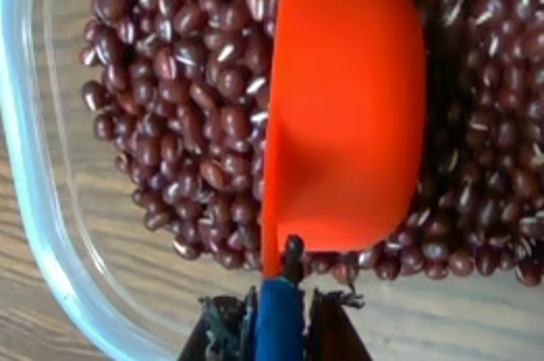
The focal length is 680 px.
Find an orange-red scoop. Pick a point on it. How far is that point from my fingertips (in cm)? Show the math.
Where the fingertips would meet: at (296, 335), depth ≈ 9.5 cm
Orange-red scoop: at (351, 59), depth ≈ 12.1 cm
Ahead = object depth - fingertip depth = 12.1 - 9.5 = 2.6 cm
Right of the fingertips ≈ 1.0 cm
Down from the fingertips ≈ -4.0 cm
Distance = sqrt(ahead^2 + right^2 + down^2) = sqrt(2.6^2 + 1.0^2 + (-4.0)^2) = 4.9 cm
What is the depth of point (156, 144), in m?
0.162
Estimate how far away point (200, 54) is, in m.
0.150
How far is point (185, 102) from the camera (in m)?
0.154
